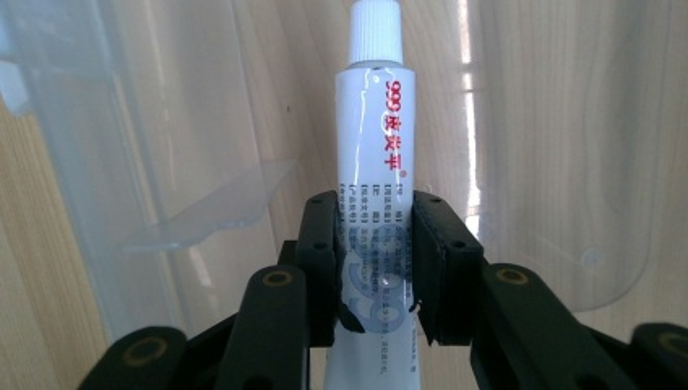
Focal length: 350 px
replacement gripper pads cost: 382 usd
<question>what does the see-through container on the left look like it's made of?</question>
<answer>clear plastic</answer>
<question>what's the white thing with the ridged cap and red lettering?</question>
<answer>it's a squeeze tube, like the kind ointment comes in.</answer>
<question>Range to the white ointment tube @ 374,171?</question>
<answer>9.1 centimeters</answer>
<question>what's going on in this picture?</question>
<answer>a black robot gripper is holding a white tube with red and black print, with clear plastic containers and a wood-grain surface behind it.</answer>
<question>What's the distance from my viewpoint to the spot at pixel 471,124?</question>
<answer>14.9 centimeters</answer>
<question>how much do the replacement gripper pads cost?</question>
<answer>they cost 382 usd.</answer>
